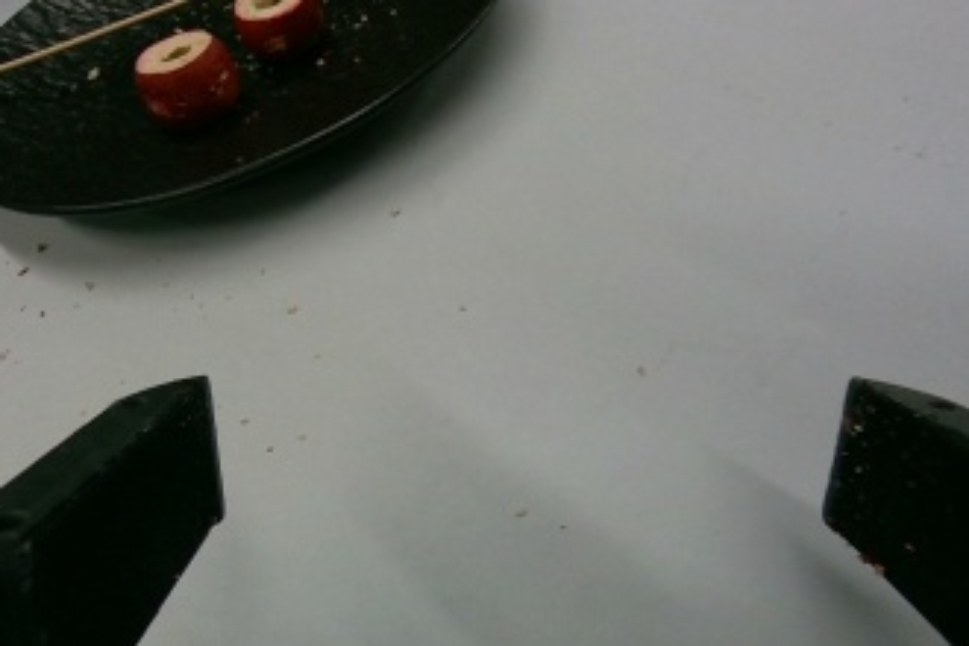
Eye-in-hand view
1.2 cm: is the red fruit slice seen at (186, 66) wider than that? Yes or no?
Yes.
